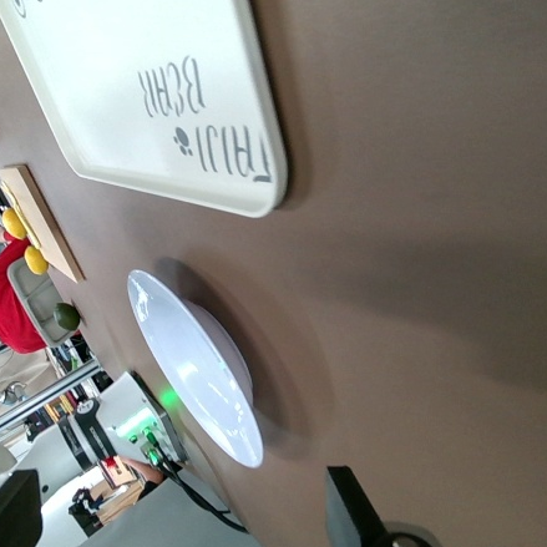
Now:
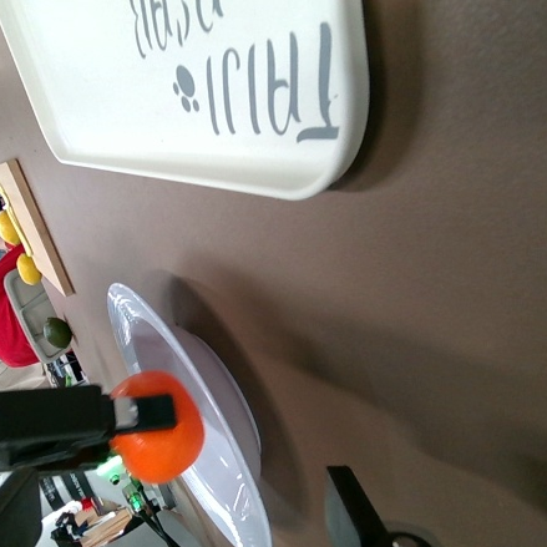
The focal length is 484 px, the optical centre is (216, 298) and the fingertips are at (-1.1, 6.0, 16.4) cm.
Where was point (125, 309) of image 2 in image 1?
[144, 289]
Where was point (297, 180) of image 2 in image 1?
[254, 204]
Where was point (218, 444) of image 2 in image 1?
[221, 387]
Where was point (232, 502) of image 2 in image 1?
[234, 429]
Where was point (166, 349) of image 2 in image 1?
[176, 318]
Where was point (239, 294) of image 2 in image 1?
[227, 274]
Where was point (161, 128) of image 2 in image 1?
[165, 162]
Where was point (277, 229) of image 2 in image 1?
[247, 232]
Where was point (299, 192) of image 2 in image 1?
[256, 213]
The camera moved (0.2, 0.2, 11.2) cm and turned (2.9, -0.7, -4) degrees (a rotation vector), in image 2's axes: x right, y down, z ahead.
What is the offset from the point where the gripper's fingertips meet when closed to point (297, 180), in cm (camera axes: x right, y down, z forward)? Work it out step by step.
Match in image 1: (254, 204)
Lens distortion: small
Corrected for the turn = (254, 204) rotated by (-2.9, 0.7, 4) degrees = (265, 232)
Parallax in y = 232 − 180 = 52 px
Pixels from centre = 232 − 298 = -66 px
Depth = (focal length × move down − pixels from centre × move ahead) / parallax = (484 × 0.2 − (-66) × 11.2) / 52 = (96.8 − (-739.2)) / 52 = 836 / 52 = 16.1 cm
Right of the camera = (x − centre x) × depth / focal length = (297 − 216) × 16.1 / 484 = 2.7 cm
Down from the camera = (y − centre y) × depth / focal length = (180 − 298) × 16.1 / 484 = -3.9 cm
From the fingertips = (right, down, depth) − fingertips = (2.7, -3.9, 16.1) − (-1.1, 6.0, 16.4) = (3.8, -9.9, -0.3) cm
Between the fingers? no
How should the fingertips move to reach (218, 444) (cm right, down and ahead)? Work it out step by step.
Match in image 1: (221, 387)
Lens distortion: small
Corrected for the turn = (221, 387) rotated by (-2.9, 0.7, 4) degrees = (220, 413)
Parallax in y = 413 − 444 = -31 px
Pixels from centre = 413 − 298 = 115 px
Depth = (focal length × move down − pixels from centre × move ahead) / parallax = (484 × 0.2 − 115 × 11.2) / (-31) = (96.8 − 1288) / (-31) = -1191.2 / (-31) = 38.4 cm
Right of the camera = (x − centre x) × depth / focal length = (218 − 216) × 38.4 / 484 = 0.2 cm
Down from the camera = (y − centre y) × depth / focal length = (444 − 298) × 38.4 / 484 = 11.6 cm
From the fingertips = (right, down, depth) − fingertips = (0.2, 11.6, 38.4) − (-1.1, 6.0, 16.4) = (1.3, 5.6, 22.0) cm
Between the fingers? no
